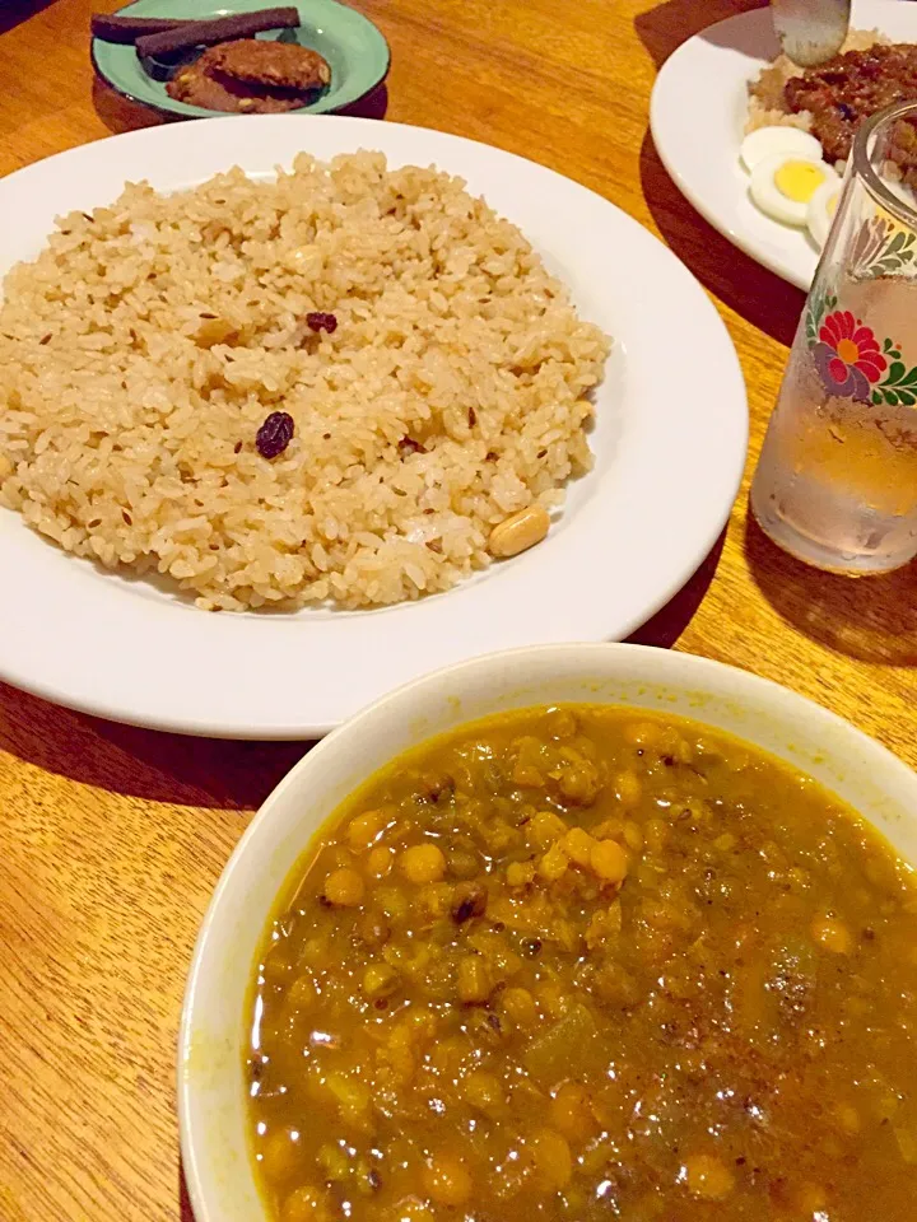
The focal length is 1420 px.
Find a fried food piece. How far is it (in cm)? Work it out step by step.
Position in the image: (231, 93)
Opposite edges: (168, 82), (305, 105)
Size in pixels = sqrt((305 - 168)**2 + (105 - 82)**2) = 139 px
True size ~ 6.6 cm
Depth = focal length * true size / size in pixels = 1420 * 6.6 / 139 = 67.4 cm
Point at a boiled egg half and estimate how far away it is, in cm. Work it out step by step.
Position in the image: (789, 185)
Opposite edges: (755, 203), (828, 164)
Size in pixels = sqrt((828 - 755)**2 + (203 - 164)**2) = 83 px
True size ~ 3.6 cm
Depth = focal length * true size / size in pixels = 1420 * 3.6 / 83 = 61.6 cm
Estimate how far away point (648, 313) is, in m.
0.572
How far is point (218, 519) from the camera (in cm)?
51.2
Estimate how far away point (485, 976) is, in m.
0.382
